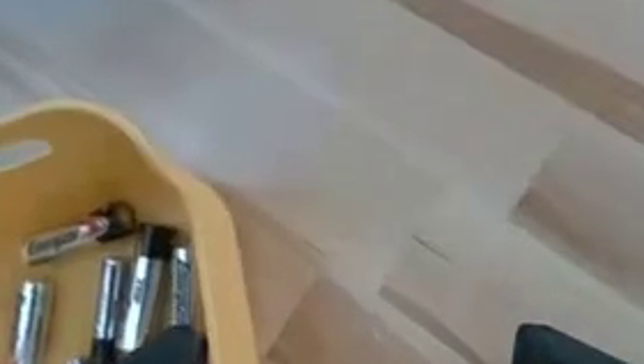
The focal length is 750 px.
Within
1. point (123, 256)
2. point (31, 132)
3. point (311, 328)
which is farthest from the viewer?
point (123, 256)

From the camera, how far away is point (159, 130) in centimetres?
30.6

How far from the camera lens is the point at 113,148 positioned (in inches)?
9.88

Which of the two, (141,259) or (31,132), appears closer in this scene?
(31,132)

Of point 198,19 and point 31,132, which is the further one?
point 198,19

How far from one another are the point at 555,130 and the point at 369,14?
8.0cm

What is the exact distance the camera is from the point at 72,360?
29.7 cm

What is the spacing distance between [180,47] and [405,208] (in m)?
0.12

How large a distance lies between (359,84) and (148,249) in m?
0.10

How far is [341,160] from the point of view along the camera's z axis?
278mm

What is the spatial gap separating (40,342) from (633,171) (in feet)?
0.78

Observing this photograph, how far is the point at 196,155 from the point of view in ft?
0.98

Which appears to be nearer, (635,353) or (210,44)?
(635,353)

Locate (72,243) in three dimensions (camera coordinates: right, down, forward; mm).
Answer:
(-104, 25, 304)

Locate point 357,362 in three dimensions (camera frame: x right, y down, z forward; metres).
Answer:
(0.012, 0.065, 0.264)

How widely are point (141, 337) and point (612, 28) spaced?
204 millimetres

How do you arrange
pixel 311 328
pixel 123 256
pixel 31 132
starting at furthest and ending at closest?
pixel 123 256 → pixel 311 328 → pixel 31 132

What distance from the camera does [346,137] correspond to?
27.9cm

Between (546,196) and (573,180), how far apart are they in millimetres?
10

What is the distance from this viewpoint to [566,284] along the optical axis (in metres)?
0.25

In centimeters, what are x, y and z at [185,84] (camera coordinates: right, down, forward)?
(-5.6, -3.9, 30.4)

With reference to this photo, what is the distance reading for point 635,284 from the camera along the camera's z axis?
239mm

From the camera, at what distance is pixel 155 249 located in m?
0.29
